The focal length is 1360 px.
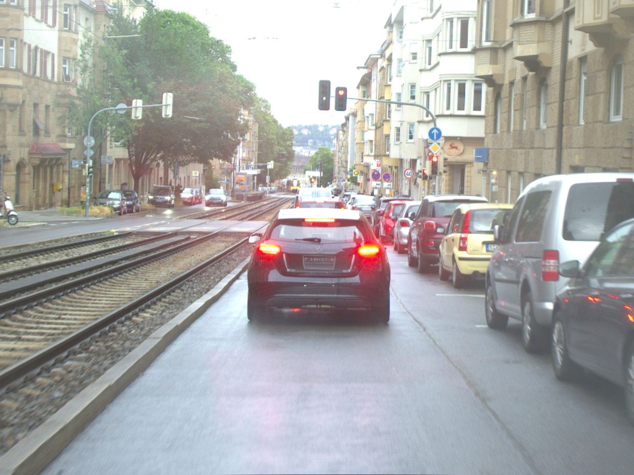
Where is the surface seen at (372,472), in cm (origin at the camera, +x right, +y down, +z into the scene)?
(33, 136, 792)

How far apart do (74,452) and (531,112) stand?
3887 cm

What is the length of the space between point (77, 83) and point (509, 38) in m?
32.2

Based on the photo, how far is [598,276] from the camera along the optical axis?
36.4 feet

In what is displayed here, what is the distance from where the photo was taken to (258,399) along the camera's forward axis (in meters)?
10.6

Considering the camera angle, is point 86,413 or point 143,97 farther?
point 143,97

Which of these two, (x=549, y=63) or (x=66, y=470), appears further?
(x=549, y=63)

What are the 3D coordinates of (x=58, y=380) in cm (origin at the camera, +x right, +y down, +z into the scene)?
(-222, 123, 1172)

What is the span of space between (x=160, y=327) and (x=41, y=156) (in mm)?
62208

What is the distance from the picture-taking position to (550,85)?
139 feet

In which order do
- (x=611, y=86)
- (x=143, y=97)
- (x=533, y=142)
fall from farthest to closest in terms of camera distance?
(x=143, y=97)
(x=533, y=142)
(x=611, y=86)

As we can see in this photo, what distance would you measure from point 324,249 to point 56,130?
217 feet

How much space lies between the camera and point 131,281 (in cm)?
2405

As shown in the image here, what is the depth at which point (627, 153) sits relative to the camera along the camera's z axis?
1207 inches

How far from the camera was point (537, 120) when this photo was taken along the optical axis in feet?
150

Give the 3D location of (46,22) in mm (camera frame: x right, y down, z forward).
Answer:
(-15302, -12109, 76962)

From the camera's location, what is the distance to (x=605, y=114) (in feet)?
110

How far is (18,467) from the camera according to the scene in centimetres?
749

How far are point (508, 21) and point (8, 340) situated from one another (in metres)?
37.9

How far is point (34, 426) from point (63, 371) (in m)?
3.22

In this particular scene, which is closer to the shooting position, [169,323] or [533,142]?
[169,323]

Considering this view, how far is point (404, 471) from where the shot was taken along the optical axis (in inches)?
313

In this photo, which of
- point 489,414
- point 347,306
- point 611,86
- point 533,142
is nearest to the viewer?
point 489,414
